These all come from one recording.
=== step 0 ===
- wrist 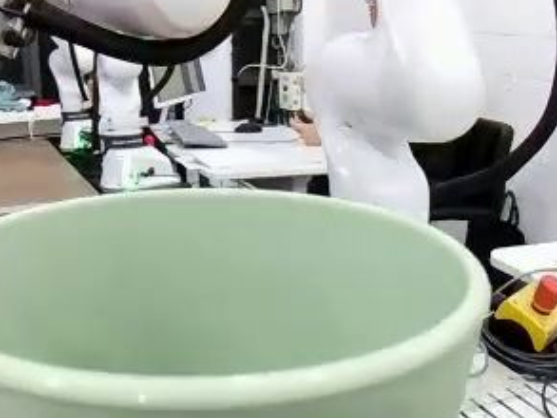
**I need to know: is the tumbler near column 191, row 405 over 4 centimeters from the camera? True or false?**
true

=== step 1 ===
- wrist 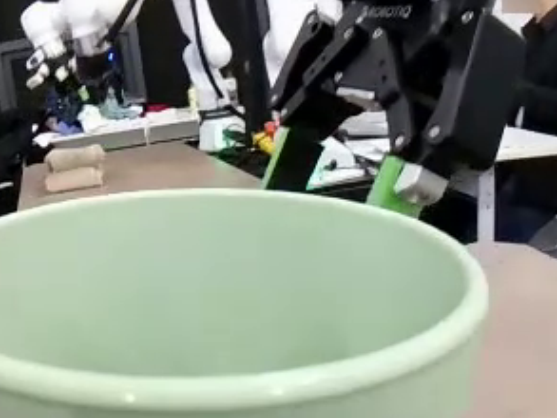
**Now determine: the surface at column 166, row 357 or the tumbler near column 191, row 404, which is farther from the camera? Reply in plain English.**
The surface at column 166, row 357 is farther.

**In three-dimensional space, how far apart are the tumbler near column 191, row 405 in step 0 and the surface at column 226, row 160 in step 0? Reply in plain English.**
approx 202 centimeters

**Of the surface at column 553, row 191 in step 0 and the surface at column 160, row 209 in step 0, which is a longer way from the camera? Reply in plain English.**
It's the surface at column 553, row 191 in step 0.

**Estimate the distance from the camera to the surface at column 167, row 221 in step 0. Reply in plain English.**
Depth: 13 centimeters.

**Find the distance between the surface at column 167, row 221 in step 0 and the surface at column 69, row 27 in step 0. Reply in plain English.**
It's about 38 centimeters.

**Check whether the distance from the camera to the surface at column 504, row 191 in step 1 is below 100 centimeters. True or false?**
false

